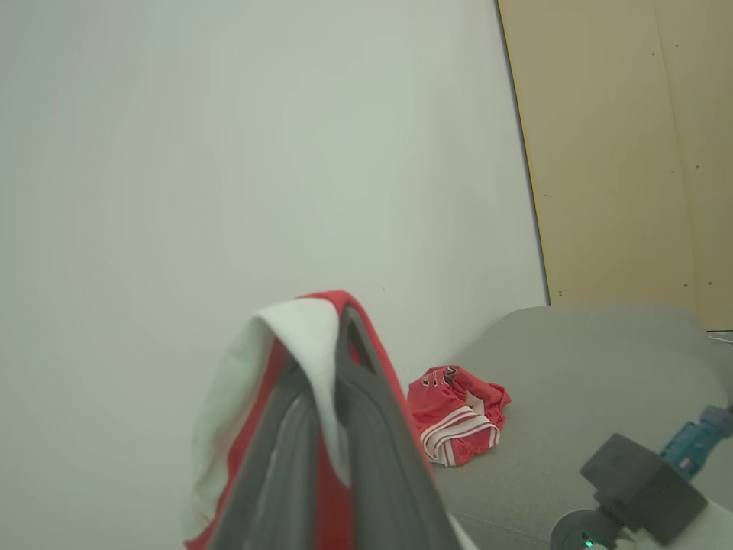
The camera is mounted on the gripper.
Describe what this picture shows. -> A gripper holds a red and white cloth up close, with a crumpled red garment with white stripes lying on a grey surface behind it, near a pale wall, a tan panel and part of some dark and blue equipment.
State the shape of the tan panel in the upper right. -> Flat and rectangular, partly out of view
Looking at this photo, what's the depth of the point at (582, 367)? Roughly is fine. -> roughly 0.8 m
